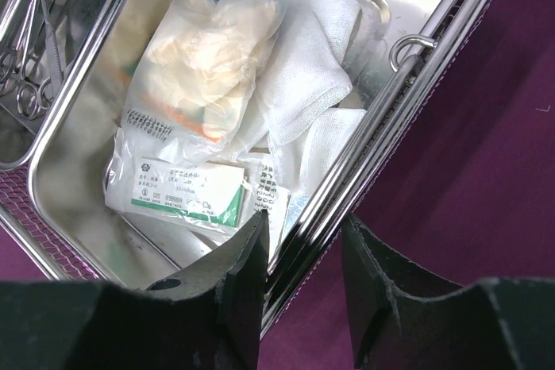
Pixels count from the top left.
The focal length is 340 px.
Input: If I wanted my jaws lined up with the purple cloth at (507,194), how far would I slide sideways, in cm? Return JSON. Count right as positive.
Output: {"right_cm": 10.1}
